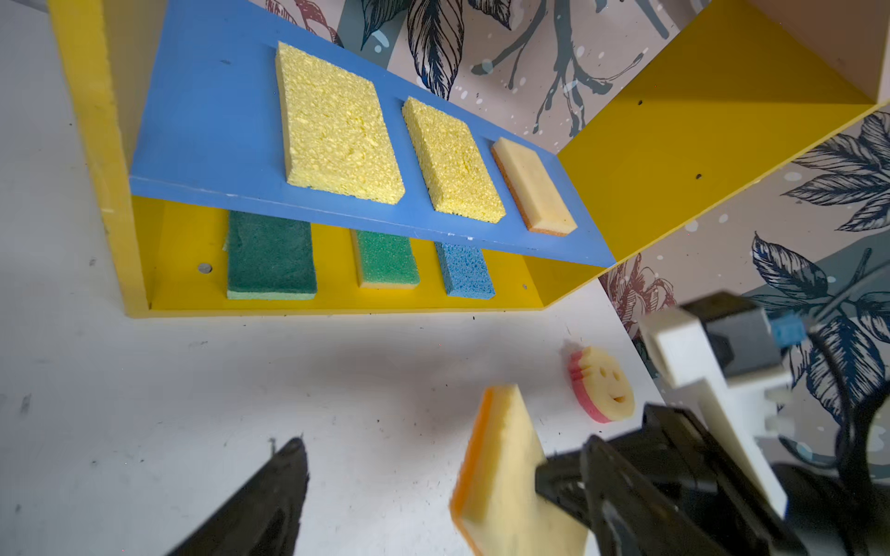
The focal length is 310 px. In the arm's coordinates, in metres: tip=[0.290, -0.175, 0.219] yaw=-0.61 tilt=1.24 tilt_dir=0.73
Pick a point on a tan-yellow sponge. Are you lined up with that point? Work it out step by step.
Tan-yellow sponge: pixel (338, 147)
Going straight down, the gripper lands at: (285, 508)
Gap right in the picture ≈ -0.056 m, ignoring height (the point only appears right of the landing spot because of the viewpoint)
Gap up in the picture ≈ 0.171 m
Picture right, in the arm's axes = (cos(yaw), sin(yaw)) = (cos(-0.61), sin(-0.61)) = (0.820, -0.573)
Picture up, in the arm's axes = (-sin(yaw), cos(yaw)) = (0.573, 0.820)
Move = gap right × picture right + gap up × picture up = -0.056 × (0.820, -0.573) + 0.171 × (0.573, 0.820) = (0.052, 0.172) m
Target = tip + move = (0.290, -0.175) + (0.052, 0.172) = (0.342, -0.003) m
Length of the move = √(0.052² + 0.172²) = 0.180 m
Lined up (within 0.02 m)? 0.180 ≥ 0.02, so no
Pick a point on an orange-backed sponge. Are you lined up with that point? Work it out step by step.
Orange-backed sponge: pixel (505, 520)
Going straight down, the gripper lands at: (285, 508)
Gap right in the picture ≈ 0.075 m
Gap up in the picture ≈ -0.011 m
Picture right, in the arm's axes = (cos(yaw), sin(yaw)) = (cos(-0.61), sin(-0.61)) = (0.820, -0.573)
Picture up, in the arm's axes = (-sin(yaw), cos(yaw)) = (0.573, 0.820)
Move = gap right × picture right + gap up × picture up = 0.075 × (0.820, -0.573) + (-0.011) × (0.573, 0.820) = (0.055, -0.052) m
Target = tip + move = (0.290, -0.175) + (0.055, -0.052) = (0.345, -0.227) m
Length of the move = √(0.055² + (-0.052)²) = 0.076 m
Lined up (within 0.02 m)? 0.076 ≥ 0.02, so no
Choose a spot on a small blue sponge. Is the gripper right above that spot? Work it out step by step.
Small blue sponge: pixel (465, 271)
Going straight down, the gripper lands at: (285, 508)
Gap right in the picture ≈ 0.149 m
Gap up in the picture ≈ 0.255 m
Picture right, in the arm's axes = (cos(yaw), sin(yaw)) = (cos(-0.61), sin(-0.61)) = (0.820, -0.573)
Picture up, in the arm's axes = (-sin(yaw), cos(yaw)) = (0.573, 0.820)
Move = gap right × picture right + gap up × picture up = 0.149 × (0.820, -0.573) + 0.255 × (0.573, 0.820) = (0.268, 0.124) m
Target = tip + move = (0.290, -0.175) + (0.268, 0.124) = (0.558, -0.051) m
Length of the move = √(0.268² + 0.124²) = 0.295 m
Lined up (within 0.02 m)? 0.295 ≥ 0.02, so no
